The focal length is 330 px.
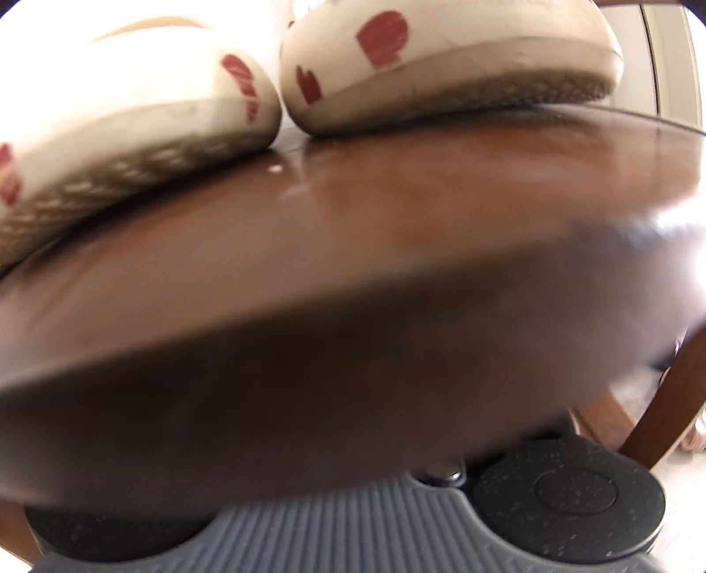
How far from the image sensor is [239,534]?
0.138 ft

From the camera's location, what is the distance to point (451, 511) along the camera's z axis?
0.155ft

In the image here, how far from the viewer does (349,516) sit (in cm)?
4.8

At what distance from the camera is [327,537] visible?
0.044 m

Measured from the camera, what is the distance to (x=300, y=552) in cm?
3.9

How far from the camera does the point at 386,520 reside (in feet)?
0.153
